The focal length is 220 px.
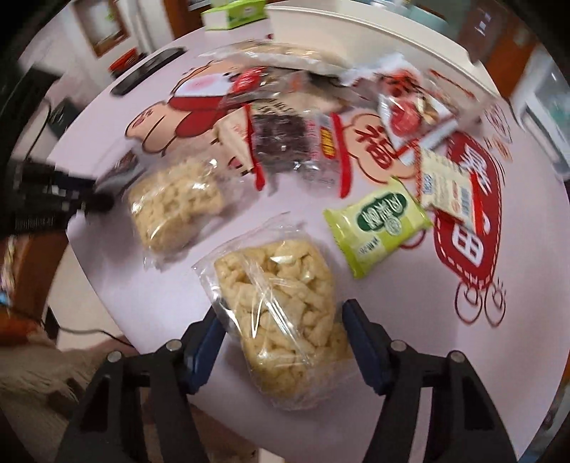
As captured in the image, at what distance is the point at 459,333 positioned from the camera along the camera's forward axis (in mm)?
121

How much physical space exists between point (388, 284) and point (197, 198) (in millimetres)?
141

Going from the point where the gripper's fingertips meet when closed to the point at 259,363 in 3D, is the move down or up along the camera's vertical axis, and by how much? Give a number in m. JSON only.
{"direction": "down", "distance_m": 0.018}

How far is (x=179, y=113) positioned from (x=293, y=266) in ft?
0.721

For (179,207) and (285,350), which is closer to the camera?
(285,350)

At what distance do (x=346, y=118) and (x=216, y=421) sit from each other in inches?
10.97

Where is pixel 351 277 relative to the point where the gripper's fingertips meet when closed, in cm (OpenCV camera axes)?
(4.2, -1.5, 0.8)

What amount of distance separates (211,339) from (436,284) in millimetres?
154

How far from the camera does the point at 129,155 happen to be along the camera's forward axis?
0.570 feet

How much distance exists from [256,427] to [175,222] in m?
0.149

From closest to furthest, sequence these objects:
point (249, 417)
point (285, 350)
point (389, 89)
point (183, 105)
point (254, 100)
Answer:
1. point (285, 350)
2. point (249, 417)
3. point (389, 89)
4. point (254, 100)
5. point (183, 105)

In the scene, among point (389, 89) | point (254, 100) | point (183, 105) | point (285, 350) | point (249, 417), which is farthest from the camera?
point (183, 105)

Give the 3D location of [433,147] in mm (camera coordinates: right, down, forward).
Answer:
(155, -103, 173)

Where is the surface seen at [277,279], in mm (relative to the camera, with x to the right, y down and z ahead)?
(-4, 16, 103)

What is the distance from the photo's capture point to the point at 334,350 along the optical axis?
0.309 ft

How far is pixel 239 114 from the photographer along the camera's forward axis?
0.539ft

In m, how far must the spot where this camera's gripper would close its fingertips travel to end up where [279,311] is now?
0.035

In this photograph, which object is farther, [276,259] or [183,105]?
[183,105]

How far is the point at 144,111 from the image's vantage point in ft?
0.660

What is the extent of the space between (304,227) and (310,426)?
0.458 feet

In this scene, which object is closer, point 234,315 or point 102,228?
point 234,315

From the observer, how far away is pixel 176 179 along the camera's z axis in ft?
0.432

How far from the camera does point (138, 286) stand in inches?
5.41

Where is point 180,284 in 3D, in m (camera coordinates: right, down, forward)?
(-0.073, 0.027, 0.138)

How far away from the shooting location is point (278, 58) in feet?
0.445

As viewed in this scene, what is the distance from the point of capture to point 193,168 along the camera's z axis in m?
0.137

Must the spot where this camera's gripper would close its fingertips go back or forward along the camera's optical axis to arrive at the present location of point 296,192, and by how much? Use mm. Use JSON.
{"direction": "forward", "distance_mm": 27}
